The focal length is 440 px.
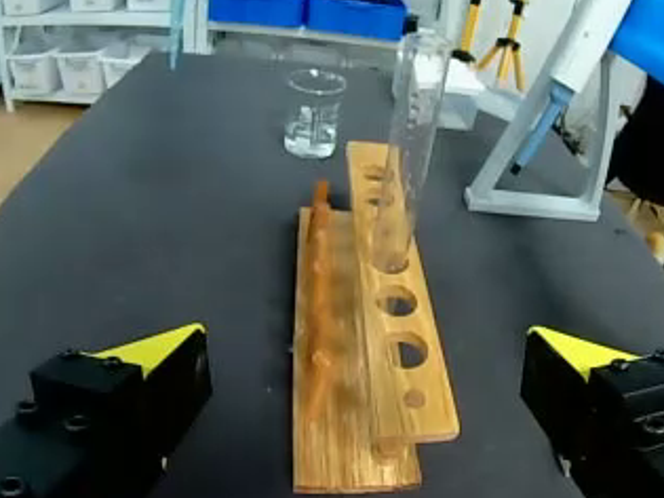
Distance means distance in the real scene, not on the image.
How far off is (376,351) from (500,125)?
532 millimetres

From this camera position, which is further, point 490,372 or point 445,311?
point 445,311

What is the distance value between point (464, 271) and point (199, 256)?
222 mm

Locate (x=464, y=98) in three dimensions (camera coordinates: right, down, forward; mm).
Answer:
(178, -200, 555)

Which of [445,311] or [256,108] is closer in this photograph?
[445,311]

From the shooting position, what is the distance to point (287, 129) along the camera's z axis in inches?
18.72

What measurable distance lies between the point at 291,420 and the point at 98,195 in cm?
28.6

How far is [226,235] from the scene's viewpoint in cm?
37.5

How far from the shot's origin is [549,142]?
1.953 feet

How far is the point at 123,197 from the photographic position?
39.3 centimetres

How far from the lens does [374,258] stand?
0.790 feet

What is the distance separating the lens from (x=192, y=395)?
0.337 feet

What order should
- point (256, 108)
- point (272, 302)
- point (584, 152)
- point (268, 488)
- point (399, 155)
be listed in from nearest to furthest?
point (399, 155)
point (268, 488)
point (272, 302)
point (256, 108)
point (584, 152)

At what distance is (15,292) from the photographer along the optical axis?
0.287 m

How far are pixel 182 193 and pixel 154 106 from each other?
0.210 meters

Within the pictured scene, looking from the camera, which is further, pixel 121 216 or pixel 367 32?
pixel 367 32

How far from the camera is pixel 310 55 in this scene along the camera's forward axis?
198.8 cm

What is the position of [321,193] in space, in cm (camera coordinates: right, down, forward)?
(-0.8, -4.0, 31.6)

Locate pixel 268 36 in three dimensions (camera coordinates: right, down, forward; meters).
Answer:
(-0.318, -0.995, 1.937)

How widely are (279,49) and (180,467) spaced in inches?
81.04

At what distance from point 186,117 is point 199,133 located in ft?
0.167

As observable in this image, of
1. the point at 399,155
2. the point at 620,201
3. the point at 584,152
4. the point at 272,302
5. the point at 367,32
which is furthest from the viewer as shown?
the point at 584,152

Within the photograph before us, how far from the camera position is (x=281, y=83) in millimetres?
646
